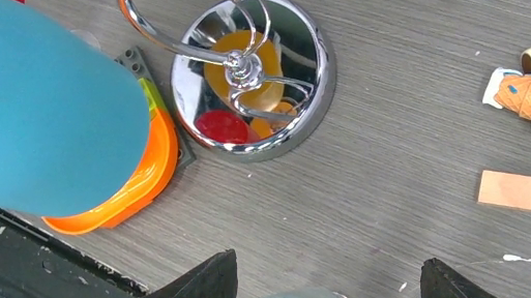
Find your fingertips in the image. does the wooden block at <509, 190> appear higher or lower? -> higher
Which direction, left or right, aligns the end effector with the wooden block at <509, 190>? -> right
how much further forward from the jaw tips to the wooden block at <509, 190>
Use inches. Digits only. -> 5.5
